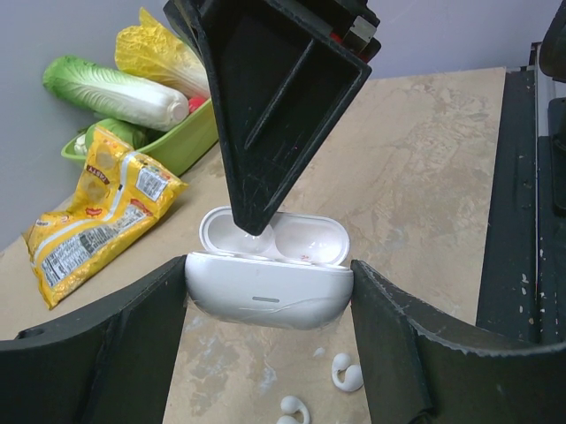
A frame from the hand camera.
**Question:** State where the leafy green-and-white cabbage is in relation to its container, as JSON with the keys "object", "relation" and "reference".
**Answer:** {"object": "cabbage", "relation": "in", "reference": "green bowl"}

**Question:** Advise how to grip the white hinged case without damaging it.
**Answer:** Hold it gently by the sides of its base, without squeezing hard or forcing the open lid backward at the hinge.

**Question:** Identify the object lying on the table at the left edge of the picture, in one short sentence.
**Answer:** It is a shiny yellow packet with red and white printing.

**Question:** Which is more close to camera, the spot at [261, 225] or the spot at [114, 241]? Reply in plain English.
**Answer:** The spot at [261, 225] is nearer the lens.

